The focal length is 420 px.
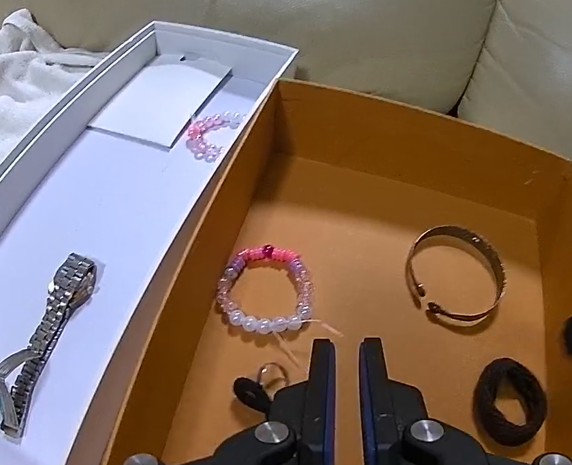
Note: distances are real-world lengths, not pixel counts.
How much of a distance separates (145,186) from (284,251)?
0.104 m

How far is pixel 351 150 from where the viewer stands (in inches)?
10.49

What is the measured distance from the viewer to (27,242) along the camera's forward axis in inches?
8.95

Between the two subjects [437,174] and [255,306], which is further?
[437,174]

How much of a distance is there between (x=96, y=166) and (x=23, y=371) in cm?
14.6

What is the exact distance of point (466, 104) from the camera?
348mm

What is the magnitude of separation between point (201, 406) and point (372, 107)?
189 mm

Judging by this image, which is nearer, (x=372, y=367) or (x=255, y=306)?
(x=372, y=367)

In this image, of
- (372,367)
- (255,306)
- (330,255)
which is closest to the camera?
(372,367)

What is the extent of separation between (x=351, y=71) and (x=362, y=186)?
0.411 ft

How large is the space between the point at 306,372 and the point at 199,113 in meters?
0.204

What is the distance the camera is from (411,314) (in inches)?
8.52

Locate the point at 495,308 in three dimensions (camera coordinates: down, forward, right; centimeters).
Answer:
(4.5, 22.1, 12.2)

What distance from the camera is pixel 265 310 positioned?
0.214 meters

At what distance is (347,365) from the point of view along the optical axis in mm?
198

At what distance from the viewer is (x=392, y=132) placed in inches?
9.73

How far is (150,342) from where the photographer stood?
0.478 ft

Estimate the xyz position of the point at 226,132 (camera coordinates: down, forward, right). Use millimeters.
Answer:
(-71, 292, -43)

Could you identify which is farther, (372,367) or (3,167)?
(3,167)

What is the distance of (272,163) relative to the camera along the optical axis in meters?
0.276

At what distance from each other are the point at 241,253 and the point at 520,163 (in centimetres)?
18.1

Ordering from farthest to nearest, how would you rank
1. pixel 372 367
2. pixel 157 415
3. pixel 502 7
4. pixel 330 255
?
pixel 502 7 > pixel 330 255 > pixel 157 415 > pixel 372 367

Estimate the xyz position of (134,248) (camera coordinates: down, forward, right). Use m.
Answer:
(0.009, 0.233, -0.089)
